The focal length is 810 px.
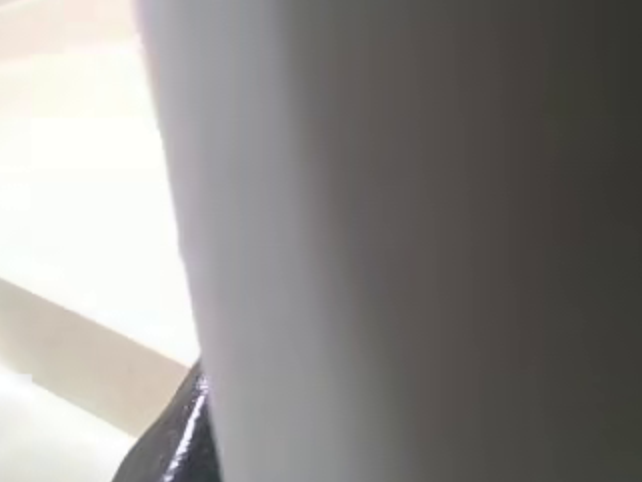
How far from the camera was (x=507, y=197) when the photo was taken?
0.149 ft

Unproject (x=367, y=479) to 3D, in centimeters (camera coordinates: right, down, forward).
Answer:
(0.3, 1.7, 5.7)

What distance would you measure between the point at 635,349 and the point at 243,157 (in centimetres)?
2.7

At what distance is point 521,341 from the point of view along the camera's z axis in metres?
0.05

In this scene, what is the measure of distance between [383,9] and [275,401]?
0.03 metres

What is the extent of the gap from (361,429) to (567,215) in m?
0.02

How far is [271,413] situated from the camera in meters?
0.06

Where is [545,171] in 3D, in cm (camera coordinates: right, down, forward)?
(1.3, -0.4, 4.4)

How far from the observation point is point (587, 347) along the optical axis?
48mm

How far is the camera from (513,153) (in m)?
0.04

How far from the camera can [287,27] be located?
1.84 inches

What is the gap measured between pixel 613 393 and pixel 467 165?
1.8 centimetres

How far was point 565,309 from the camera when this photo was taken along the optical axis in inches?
1.87

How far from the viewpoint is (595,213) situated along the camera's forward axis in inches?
1.75

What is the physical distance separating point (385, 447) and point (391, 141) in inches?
0.85

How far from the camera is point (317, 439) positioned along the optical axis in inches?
2.26

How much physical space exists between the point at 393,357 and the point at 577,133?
0.062 feet

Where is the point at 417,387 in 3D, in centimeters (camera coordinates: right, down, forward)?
(0.6, 0.9, 5.2)
